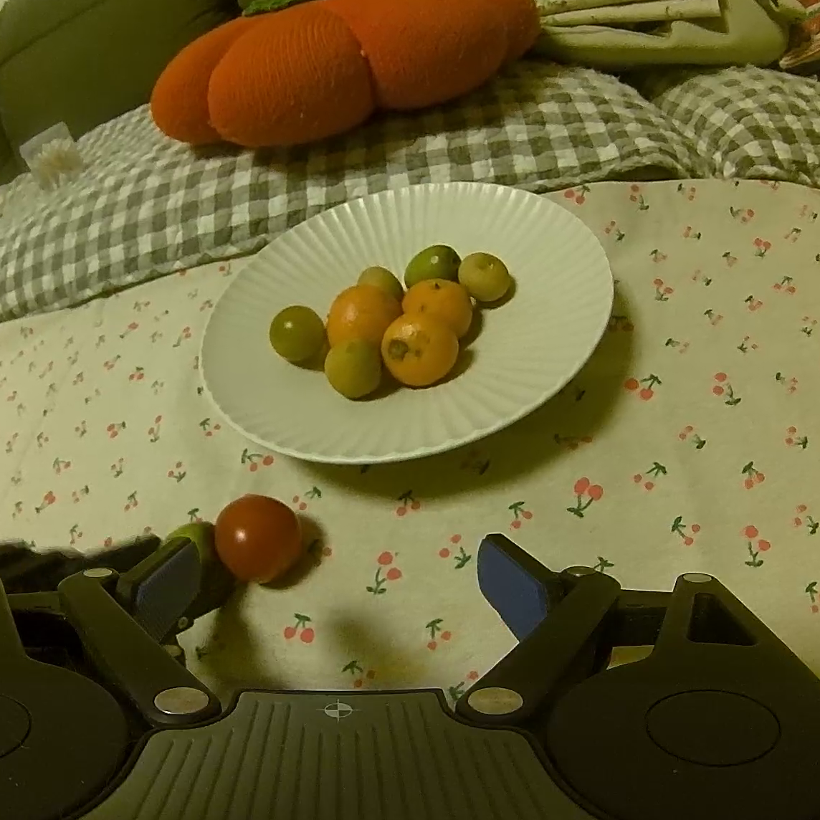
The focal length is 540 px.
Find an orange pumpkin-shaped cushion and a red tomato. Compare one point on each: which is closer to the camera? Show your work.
Orange pumpkin-shaped cushion: pixel (416, 38), depth ≈ 29.8 cm
Red tomato: pixel (257, 530), depth ≈ 20.8 cm
Comparison: 20.8 < 29.8
Closer to the camera: red tomato
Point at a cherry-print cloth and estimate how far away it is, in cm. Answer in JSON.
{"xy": [735, 426], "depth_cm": 18.9}
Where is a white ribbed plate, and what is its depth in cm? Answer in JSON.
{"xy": [536, 339], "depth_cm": 22.9}
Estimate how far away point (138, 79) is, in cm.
75.4
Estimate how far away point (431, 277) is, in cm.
27.3
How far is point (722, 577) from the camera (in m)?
0.155
